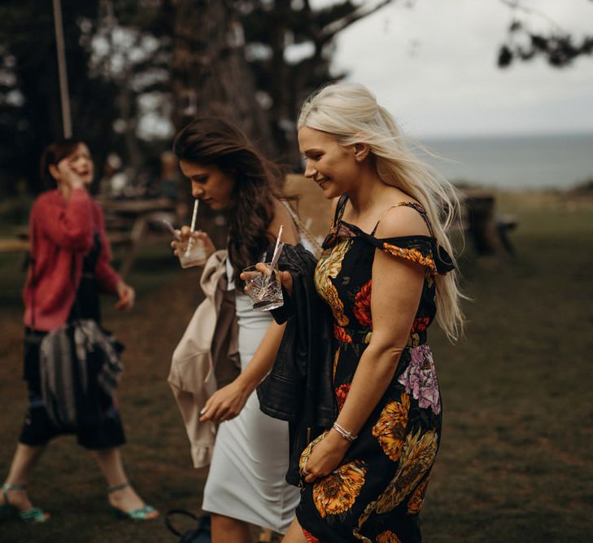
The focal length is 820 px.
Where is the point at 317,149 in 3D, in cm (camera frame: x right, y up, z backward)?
(6, 35, -235)

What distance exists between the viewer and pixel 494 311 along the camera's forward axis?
400 inches

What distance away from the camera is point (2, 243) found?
1044cm

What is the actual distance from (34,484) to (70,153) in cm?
203

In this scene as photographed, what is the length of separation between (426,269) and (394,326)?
0.20 meters

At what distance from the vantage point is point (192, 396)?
3299mm

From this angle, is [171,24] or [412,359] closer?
[412,359]

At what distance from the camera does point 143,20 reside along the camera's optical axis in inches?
856

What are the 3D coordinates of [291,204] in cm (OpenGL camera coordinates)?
(-2, 28, -337)

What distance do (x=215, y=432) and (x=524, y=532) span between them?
1.73m

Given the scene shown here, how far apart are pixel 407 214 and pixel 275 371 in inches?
25.3

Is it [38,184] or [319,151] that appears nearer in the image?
[319,151]

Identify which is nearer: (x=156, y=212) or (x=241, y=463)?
(x=241, y=463)

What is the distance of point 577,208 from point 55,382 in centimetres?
2387

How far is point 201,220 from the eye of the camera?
28.5 feet

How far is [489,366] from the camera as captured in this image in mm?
7555

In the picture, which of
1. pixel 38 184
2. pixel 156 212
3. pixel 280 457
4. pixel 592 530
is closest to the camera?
pixel 280 457

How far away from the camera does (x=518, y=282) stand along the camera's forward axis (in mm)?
12203

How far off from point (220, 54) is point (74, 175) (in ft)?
18.1

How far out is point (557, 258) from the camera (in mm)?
14531

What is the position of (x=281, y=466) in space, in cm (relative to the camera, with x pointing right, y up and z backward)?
(-5, -72, -301)

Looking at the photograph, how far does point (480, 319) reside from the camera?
31.8ft

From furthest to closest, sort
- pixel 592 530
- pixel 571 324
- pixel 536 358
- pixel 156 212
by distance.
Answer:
pixel 156 212
pixel 571 324
pixel 536 358
pixel 592 530
